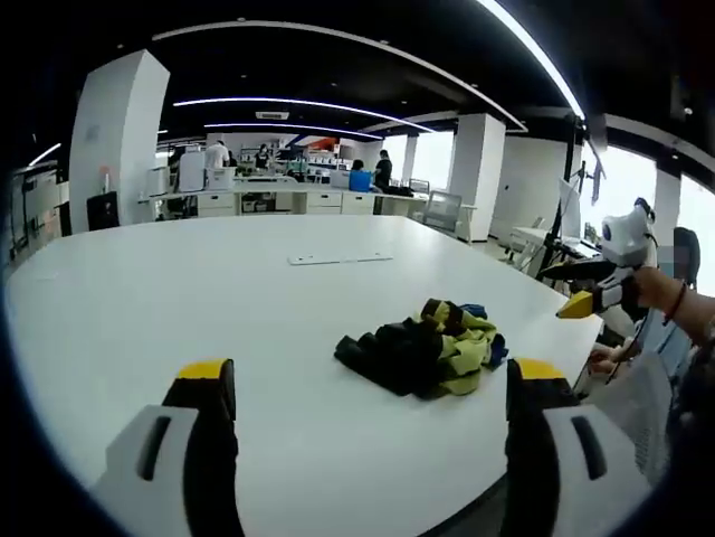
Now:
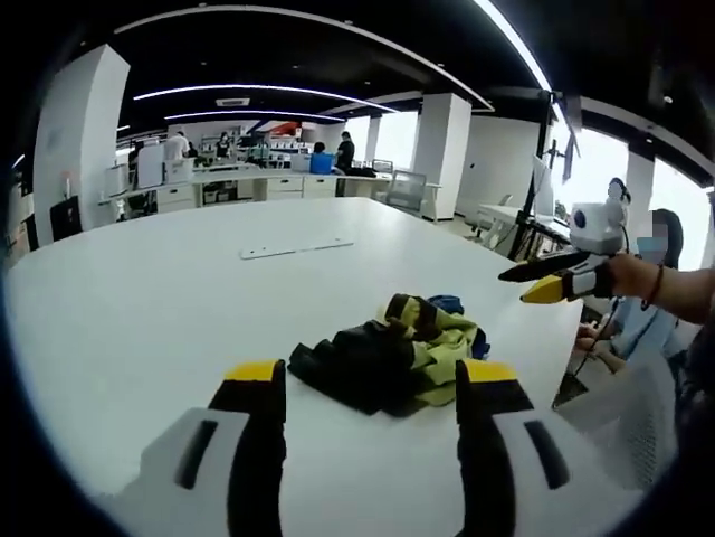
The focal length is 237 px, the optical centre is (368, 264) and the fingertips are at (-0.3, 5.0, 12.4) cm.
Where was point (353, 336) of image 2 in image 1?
[394, 329]
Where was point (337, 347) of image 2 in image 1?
[379, 339]
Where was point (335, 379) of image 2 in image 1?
[375, 365]
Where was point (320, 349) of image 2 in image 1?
[364, 340]
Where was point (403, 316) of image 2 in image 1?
[436, 315]
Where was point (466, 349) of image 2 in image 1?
[486, 346]
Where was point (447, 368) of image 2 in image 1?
[469, 360]
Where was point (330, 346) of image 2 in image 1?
[373, 338]
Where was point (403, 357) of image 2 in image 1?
[434, 348]
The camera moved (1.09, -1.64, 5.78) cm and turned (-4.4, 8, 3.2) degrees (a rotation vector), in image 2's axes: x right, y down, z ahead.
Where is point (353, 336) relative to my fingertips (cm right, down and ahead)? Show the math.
Same point in image 1: (394, 329)
Lens distortion: small
Corrected for the turn = (394, 329) rotated by (4.4, -8, -3.2) degrees = (364, 309)
Parallax in y = 309 − 336 = -27 px
Pixels from centre = 309 − 264 = 45 px
Depth = (focal length × move down − pixels from centre × move ahead) / parallax = (237 × (-1.64) − 45 × 5.78) / (-27) = (-388.68 − 260.1) / (-27) = -648.78 / (-27) = 24.0 cm
Right of the camera ≈ -1.6 cm
Down from the camera ≈ 7.6 cm
From the fingertips = (right, down, depth) − fingertips = (-1.6, 7.6, 24.0) − (-0.3, 5.0, 12.4) = (-1.3, 2.6, 11.6) cm
Between the fingers? no
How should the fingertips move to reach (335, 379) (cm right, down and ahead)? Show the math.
Same point in image 1: (375, 365)
Lens distortion: too large to triangulate
Depth by eye ≈ 23.0 cm
Right of the camera ≈ -3.5 cm
Down from the camera ≈ 12.4 cm
From the fingertips = (right, down, depth) − fingertips = (-3.5, 12.4, 23.0) − (-0.3, 5.0, 12.4) = (-3.2, 7.4, 10.6) cm
Between the fingers? no
